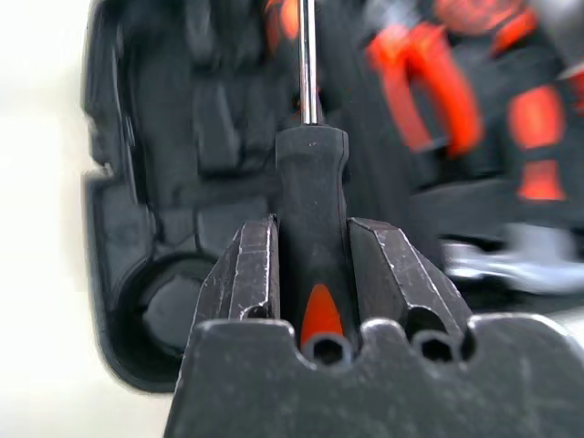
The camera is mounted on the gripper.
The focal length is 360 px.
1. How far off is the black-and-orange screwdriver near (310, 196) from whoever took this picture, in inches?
3.6 inches
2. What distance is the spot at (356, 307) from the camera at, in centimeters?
8.3 centimeters
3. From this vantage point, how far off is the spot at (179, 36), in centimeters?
21.4 centimeters
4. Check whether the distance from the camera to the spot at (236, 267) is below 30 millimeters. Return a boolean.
false
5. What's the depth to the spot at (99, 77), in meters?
0.188 meters
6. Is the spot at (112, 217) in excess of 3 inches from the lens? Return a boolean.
true
